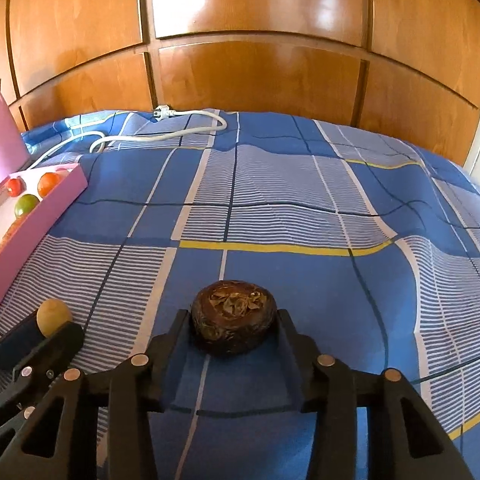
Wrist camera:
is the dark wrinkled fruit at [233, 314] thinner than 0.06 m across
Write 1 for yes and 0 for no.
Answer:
1
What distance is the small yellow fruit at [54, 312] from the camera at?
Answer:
10.9 cm
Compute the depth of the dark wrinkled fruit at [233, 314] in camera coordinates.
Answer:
10.5 cm
